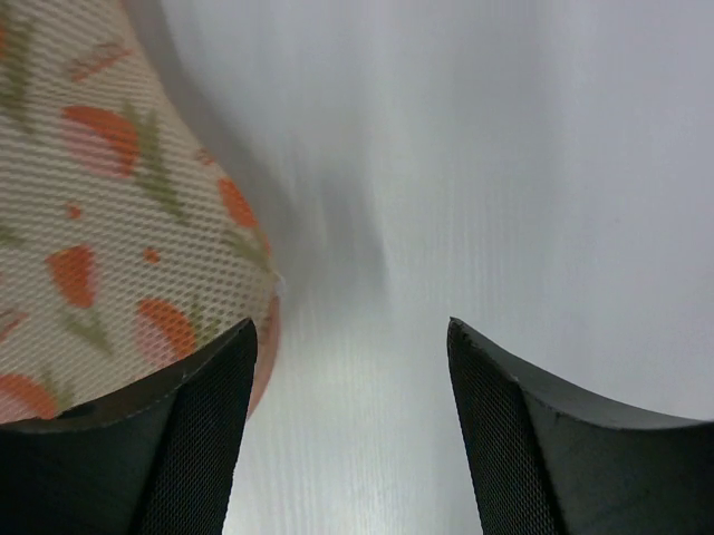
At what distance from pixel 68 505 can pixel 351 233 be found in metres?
0.166

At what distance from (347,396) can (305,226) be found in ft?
0.306

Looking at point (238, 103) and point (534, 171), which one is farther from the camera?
point (534, 171)

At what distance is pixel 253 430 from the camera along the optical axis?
9.01 inches

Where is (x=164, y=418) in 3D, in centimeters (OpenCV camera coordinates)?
(-3.4, 2.7, 7.8)

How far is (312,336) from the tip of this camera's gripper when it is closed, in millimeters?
76

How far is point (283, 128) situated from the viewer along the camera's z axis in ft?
0.644

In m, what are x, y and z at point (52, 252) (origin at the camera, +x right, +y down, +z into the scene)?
(-0.107, -0.006, 0.153)

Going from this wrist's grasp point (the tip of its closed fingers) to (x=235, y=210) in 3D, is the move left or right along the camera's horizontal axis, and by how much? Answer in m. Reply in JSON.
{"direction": "left", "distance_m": 0.042}

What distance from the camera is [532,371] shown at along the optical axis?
0.098 m

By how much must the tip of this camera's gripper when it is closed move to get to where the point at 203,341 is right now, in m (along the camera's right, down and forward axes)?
(-0.054, 0.006, 0.011)

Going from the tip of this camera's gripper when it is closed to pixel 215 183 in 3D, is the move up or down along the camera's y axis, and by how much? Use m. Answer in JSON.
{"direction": "up", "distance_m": 0.052}

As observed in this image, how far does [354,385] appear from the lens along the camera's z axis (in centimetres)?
23.1

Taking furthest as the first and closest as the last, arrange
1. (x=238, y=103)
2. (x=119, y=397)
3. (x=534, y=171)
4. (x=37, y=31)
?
(x=534, y=171)
(x=238, y=103)
(x=37, y=31)
(x=119, y=397)

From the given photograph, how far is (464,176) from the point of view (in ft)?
0.700

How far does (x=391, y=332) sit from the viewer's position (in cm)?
22.7

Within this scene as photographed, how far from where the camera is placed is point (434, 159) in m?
0.209

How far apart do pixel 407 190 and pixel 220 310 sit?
10.5 centimetres

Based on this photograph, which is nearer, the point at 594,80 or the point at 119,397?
the point at 119,397

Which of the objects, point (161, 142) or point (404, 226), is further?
point (404, 226)

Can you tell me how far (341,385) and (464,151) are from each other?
0.134 meters

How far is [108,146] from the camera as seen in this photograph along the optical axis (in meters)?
0.150

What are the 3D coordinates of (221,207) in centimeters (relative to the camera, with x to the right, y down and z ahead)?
(-4.9, -2.2, 15.9)

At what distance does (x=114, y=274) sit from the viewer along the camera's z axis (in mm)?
156

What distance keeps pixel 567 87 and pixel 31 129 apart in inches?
8.91

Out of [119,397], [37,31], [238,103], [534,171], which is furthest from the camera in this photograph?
[534,171]

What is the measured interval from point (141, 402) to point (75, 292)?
0.327 ft
